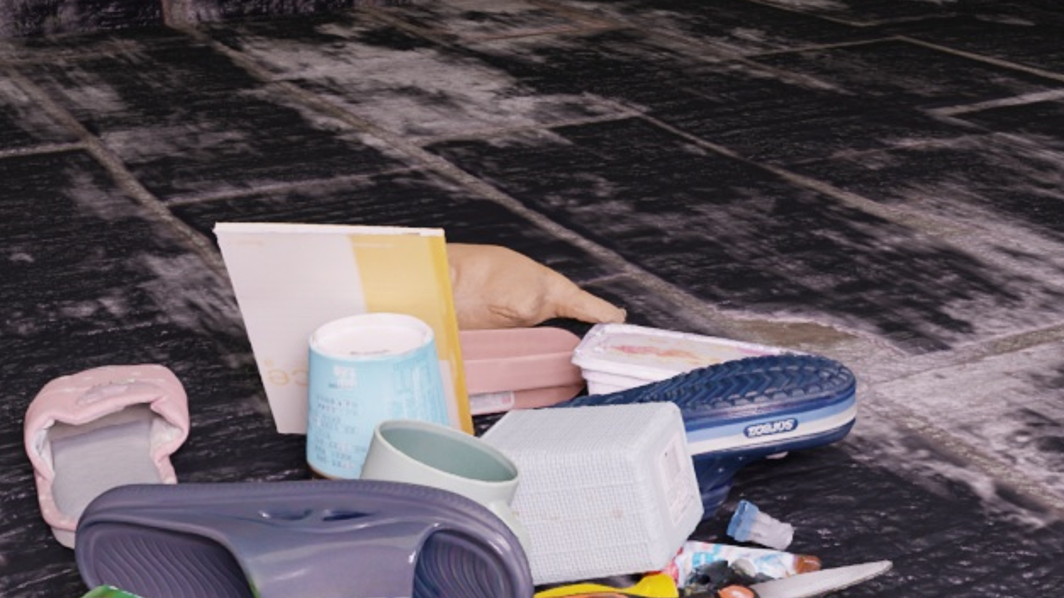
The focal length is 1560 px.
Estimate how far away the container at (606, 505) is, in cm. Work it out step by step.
Edge pixels: (511, 503), (702, 503)
Physical size ≈ 11.2 cm
Apparent size = 702 − 511 = 191 px
Depth = focal length × physical size / apparent size = 1560 × 11.2 / 191 = 91.5 cm
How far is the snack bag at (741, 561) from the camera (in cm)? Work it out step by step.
Edge pixels: (660, 571), (816, 557)
Physical size ≈ 9.3 cm
Apparent size = √((816 − 660)² + (571 − 557)²) = 157 px
Depth = focal length × physical size / apparent size = 1560 × 9.3 / 157 = 92.4 cm
